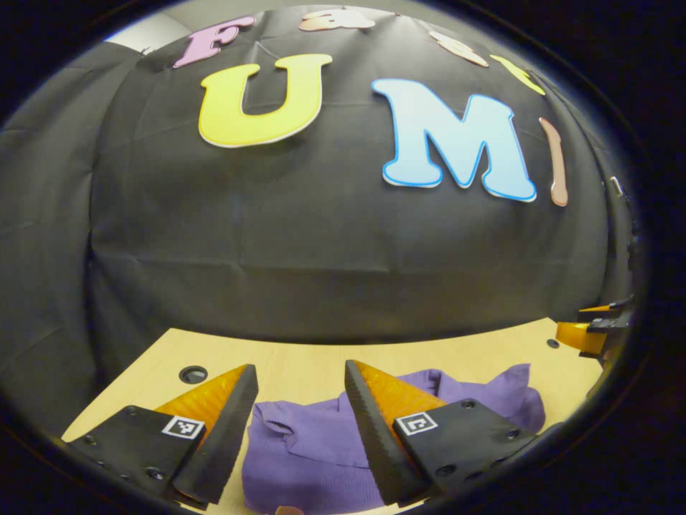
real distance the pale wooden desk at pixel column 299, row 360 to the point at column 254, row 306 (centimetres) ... 18.1
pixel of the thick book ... not in frame
